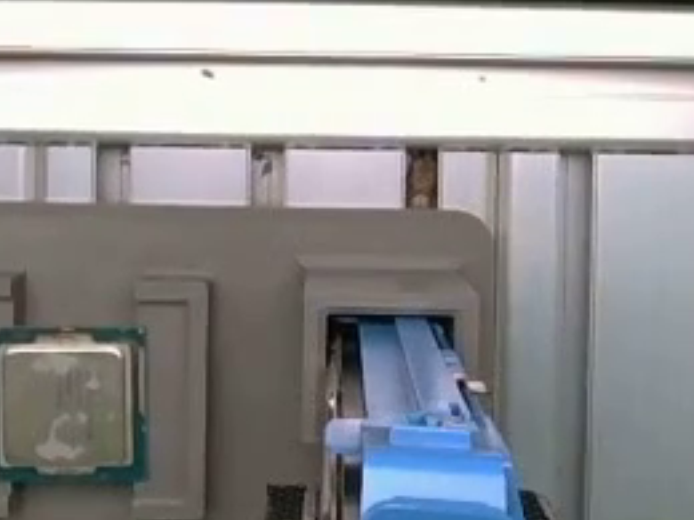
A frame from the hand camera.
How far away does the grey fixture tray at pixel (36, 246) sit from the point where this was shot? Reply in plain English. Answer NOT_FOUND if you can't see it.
The distance from the camera to the grey fixture tray at pixel (36, 246) is 26.7cm.
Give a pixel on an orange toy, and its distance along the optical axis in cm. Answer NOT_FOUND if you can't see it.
NOT_FOUND
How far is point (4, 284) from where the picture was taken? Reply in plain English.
The camera is separated from point (4, 284) by 26.0cm.
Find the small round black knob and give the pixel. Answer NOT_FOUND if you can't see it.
NOT_FOUND
